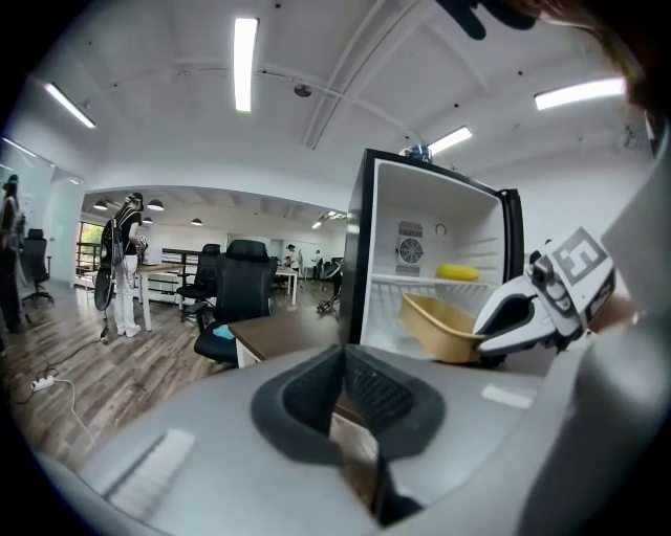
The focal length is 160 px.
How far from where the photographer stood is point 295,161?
2759 millimetres

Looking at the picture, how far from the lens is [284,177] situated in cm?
272.2

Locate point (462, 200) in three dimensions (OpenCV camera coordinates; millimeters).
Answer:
(352, -189, 358)

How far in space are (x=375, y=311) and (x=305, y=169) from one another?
328.7 centimetres

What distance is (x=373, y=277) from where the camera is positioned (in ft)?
1.08

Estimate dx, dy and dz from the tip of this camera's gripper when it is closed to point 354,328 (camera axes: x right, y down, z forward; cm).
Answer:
(2.5, 6.2, 17.8)

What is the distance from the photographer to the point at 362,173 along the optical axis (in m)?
0.30

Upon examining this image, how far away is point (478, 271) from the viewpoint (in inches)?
15.17

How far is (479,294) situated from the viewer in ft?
1.22

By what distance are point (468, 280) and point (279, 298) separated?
11.964ft

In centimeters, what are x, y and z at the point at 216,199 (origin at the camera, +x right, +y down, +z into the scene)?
(-347.4, -195.8, 368.1)

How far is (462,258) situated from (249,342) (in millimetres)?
733

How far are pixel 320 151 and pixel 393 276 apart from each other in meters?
3.66

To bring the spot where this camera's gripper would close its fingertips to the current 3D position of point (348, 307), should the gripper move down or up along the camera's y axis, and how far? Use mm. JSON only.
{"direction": "down", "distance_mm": 33}

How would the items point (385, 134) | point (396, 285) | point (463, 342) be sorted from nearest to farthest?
point (463, 342)
point (396, 285)
point (385, 134)

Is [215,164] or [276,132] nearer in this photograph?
[215,164]

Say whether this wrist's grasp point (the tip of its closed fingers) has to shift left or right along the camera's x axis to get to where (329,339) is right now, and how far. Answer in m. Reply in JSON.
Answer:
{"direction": "left", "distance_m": 0.034}

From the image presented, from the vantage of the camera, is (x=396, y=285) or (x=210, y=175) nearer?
(x=396, y=285)

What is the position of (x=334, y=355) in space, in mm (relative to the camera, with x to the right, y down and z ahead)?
(-2, 58, 95)

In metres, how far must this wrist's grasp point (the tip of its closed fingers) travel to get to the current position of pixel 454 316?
0.25

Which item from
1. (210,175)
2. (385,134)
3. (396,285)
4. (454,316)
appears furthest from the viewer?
(385,134)

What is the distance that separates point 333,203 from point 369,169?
10.281ft

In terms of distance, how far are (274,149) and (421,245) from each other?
3.38m

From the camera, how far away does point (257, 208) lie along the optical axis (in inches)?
169.42

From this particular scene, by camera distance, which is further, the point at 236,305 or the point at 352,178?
the point at 352,178

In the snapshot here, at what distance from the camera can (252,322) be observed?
0.54 meters

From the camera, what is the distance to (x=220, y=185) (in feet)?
7.34
